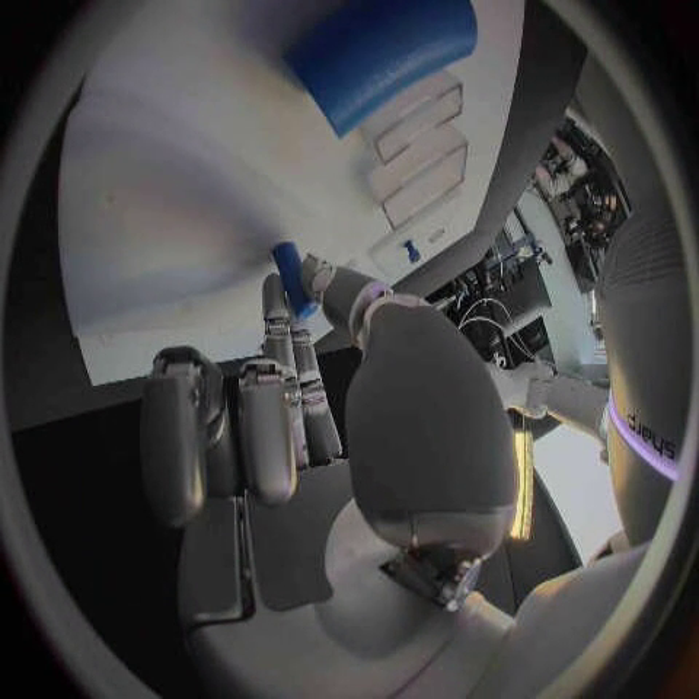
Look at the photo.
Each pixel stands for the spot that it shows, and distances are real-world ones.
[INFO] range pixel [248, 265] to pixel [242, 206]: 0.045 meters
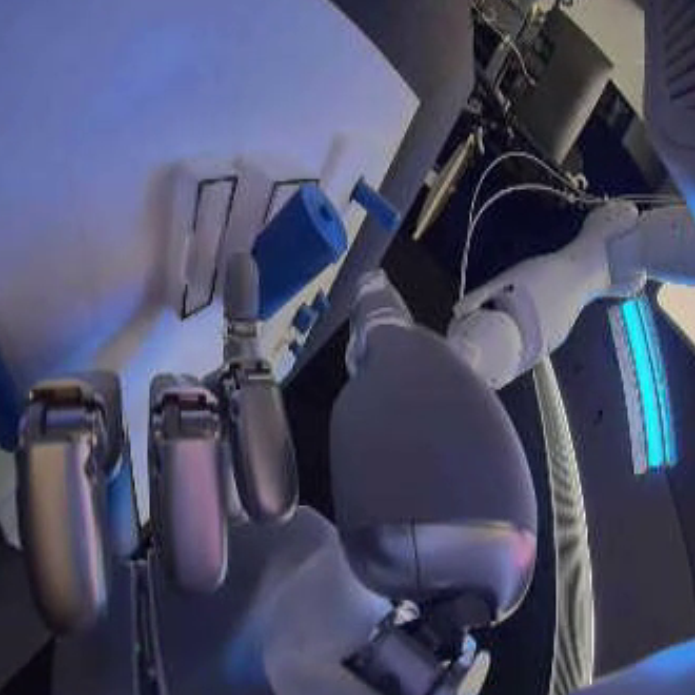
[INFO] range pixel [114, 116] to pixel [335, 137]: 0.139 meters
